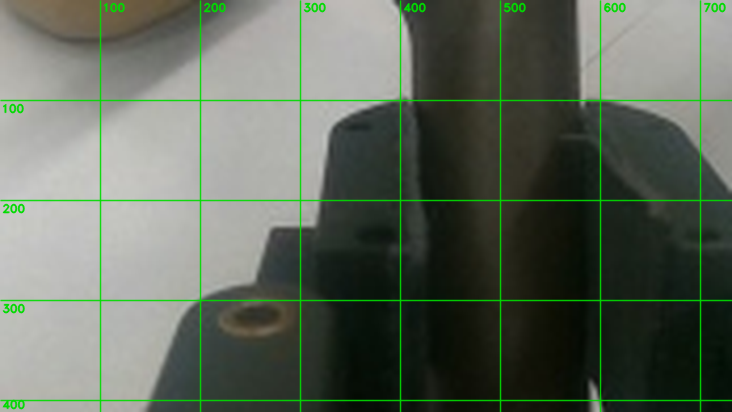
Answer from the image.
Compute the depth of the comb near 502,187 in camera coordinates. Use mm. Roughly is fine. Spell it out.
Ninety-six millimetres
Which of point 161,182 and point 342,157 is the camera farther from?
Point 161,182
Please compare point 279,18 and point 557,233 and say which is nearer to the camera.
Point 557,233
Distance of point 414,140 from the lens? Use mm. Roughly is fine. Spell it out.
One hundred millimetres
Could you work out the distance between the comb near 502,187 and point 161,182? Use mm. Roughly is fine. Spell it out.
One hundred seventy-seven millimetres
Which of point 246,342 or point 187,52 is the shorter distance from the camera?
Point 246,342
